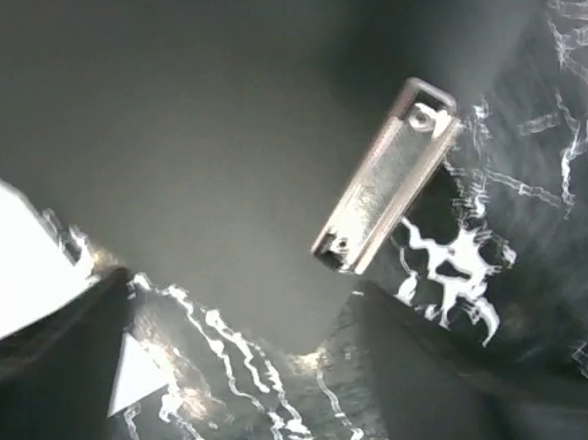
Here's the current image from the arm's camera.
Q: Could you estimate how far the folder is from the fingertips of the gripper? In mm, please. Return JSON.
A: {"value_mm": 151}
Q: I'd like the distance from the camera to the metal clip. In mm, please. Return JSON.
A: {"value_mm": 252}
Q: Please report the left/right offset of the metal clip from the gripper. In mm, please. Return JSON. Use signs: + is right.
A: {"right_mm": 68}
